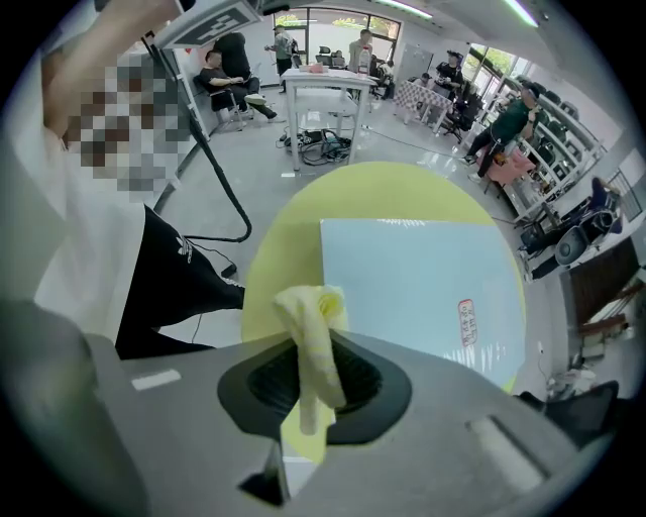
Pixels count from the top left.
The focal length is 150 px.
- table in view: yes
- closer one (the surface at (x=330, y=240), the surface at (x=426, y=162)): surface at (x=330, y=240)
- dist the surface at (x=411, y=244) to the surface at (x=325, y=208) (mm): 136
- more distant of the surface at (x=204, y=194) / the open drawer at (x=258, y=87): not in view
